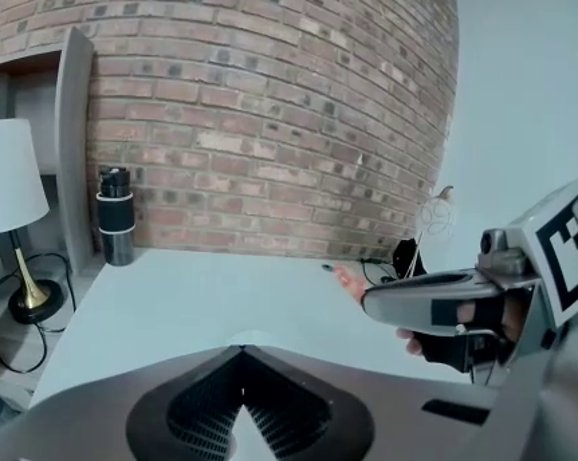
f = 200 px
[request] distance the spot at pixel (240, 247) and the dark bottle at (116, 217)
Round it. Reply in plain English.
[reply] The distance separating the spot at pixel (240, 247) and the dark bottle at (116, 217) is roughly 39cm.
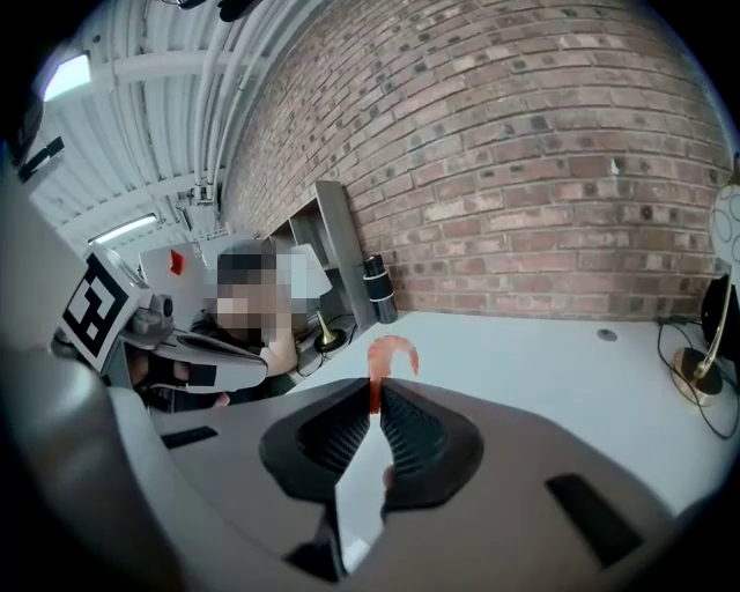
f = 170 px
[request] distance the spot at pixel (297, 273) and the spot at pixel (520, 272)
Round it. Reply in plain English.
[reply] The distance separating the spot at pixel (297, 273) and the spot at pixel (520, 272) is roughly 65cm.
